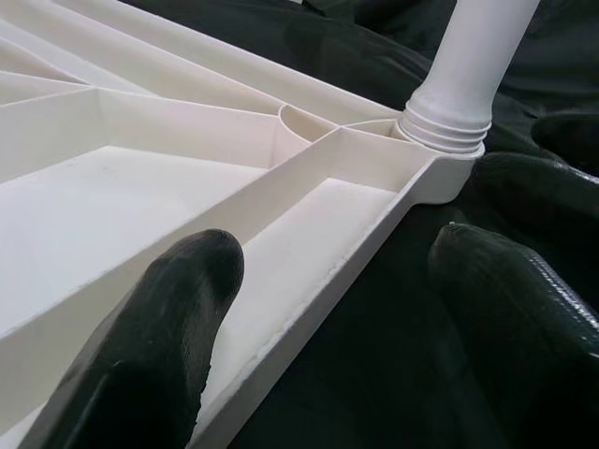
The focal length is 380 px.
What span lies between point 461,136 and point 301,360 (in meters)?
0.154

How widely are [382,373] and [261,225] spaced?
78 millimetres

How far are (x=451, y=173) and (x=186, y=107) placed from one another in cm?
14.9

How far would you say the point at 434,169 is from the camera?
0.685 feet

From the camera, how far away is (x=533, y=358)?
0.062 metres

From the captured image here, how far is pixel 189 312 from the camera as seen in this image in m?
0.067

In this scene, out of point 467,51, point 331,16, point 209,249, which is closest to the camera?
point 209,249

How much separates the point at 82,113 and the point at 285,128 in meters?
0.102

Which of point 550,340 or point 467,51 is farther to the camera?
point 467,51

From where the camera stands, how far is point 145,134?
0.202 m

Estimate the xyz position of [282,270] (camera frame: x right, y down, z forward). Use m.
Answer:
(-0.008, 0.019, 0.147)

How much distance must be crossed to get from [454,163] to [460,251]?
0.138 meters

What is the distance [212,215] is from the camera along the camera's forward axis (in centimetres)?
14.1

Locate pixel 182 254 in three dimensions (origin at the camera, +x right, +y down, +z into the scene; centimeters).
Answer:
(-2.4, 0.7, 7.9)

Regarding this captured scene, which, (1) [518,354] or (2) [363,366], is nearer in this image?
(1) [518,354]

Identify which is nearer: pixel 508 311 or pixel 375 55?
pixel 508 311

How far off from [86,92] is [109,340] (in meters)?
0.174

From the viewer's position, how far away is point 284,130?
0.198 metres

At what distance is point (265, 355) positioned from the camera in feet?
0.322

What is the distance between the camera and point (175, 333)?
0.202 ft

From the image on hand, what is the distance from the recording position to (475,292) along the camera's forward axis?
77mm

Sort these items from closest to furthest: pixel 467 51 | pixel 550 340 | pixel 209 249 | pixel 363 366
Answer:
pixel 550 340 < pixel 209 249 < pixel 363 366 < pixel 467 51

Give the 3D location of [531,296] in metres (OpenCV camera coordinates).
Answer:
(0.040, 0.013, 0.065)
